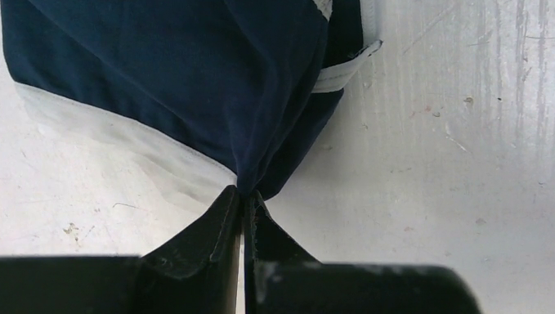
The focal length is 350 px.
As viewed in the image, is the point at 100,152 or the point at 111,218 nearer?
the point at 100,152

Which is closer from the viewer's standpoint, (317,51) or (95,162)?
(317,51)

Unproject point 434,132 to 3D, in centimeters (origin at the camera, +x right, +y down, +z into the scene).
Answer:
(5.8, -0.9, 13.6)

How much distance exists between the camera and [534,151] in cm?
12.9

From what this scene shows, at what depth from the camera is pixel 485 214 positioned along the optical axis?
0.144 metres

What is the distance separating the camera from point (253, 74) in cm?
13.5

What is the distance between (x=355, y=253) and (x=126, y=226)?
0.139 m

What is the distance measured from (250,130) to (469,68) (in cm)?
7.9

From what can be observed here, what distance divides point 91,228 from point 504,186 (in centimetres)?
23.0

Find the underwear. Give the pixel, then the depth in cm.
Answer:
(156, 46), 14.3 cm

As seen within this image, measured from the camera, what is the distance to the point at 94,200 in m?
0.214

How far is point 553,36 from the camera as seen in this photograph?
112 mm

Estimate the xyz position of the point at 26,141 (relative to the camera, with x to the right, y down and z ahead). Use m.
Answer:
(-0.156, -0.009, 0.208)

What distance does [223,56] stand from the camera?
0.136 metres

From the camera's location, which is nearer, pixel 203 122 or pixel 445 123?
pixel 445 123

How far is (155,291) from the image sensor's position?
4.2 centimetres

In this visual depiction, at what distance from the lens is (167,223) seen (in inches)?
7.97

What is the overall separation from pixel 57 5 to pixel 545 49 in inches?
7.33
